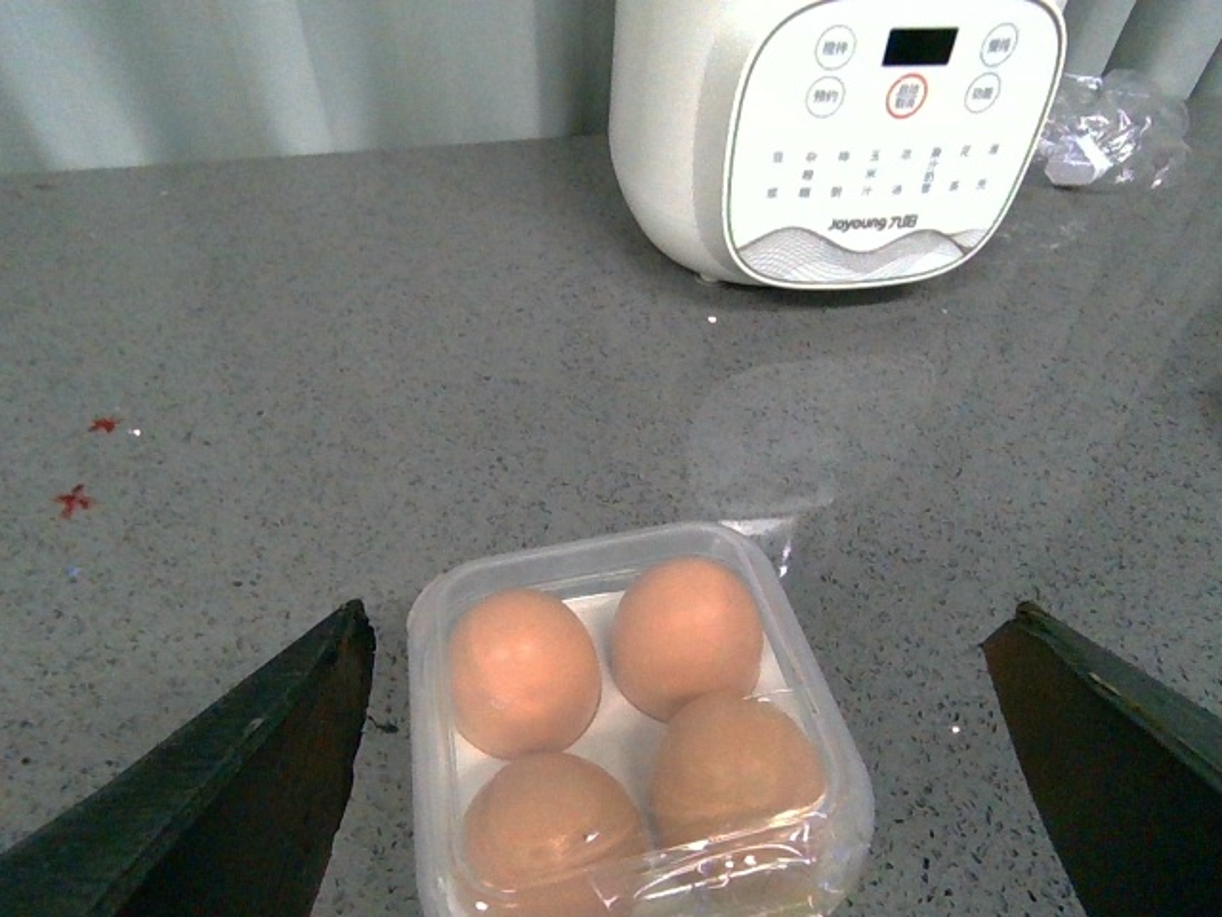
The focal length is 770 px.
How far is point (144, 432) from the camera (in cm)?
32.3
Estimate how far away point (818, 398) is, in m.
0.353
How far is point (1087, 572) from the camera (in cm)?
28.0
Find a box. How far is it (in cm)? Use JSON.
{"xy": [816, 849], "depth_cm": 15.4}
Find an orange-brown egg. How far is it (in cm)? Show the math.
Pixel: (554, 816)
Opposite edges: (464, 834), (646, 834)
Span in pixels = 646 - 464 = 182 px
Physical span ~ 3.9 cm
Depth = focal length * physical span / span in pixels = 770 * 3.9 / 182 = 16.5 cm
